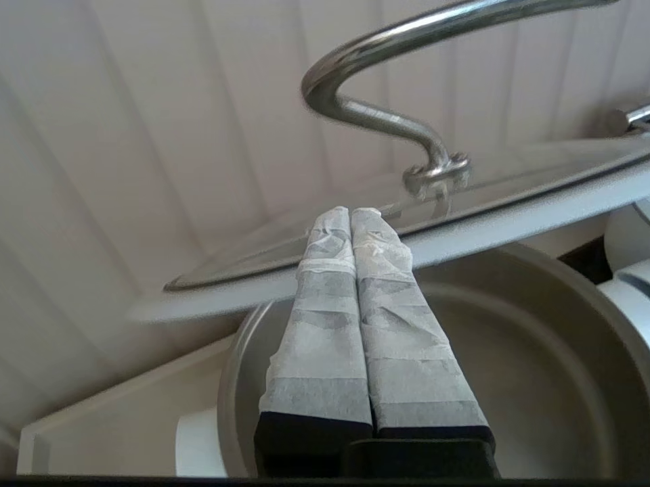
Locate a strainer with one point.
Not in view
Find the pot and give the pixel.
column 556, row 379
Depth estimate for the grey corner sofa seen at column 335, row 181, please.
Grey corner sofa not found
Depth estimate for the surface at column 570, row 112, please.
Roughly 548 mm
